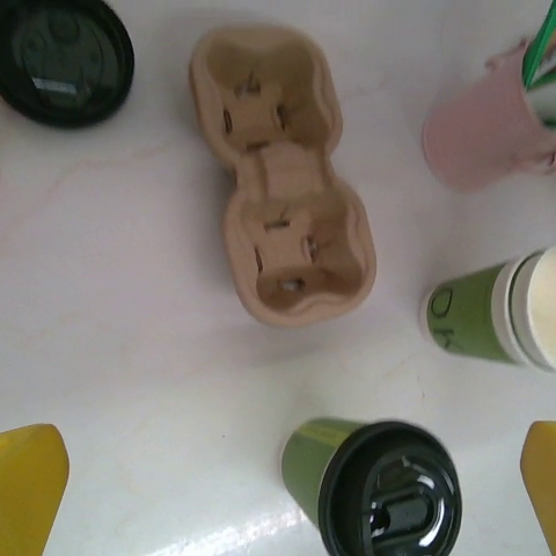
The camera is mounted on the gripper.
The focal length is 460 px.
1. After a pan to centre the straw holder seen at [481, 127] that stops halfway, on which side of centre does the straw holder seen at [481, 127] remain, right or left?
Right.
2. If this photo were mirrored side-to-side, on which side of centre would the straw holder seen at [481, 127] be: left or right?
Left.
